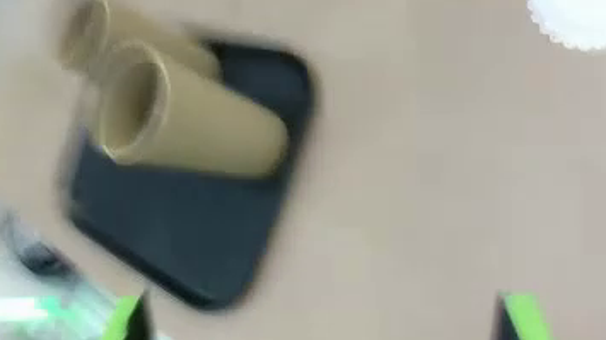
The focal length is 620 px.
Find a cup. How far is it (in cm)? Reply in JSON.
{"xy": [161, 113], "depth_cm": 43.3}
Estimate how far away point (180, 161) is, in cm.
47.4
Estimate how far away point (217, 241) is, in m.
0.589
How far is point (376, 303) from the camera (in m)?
0.474
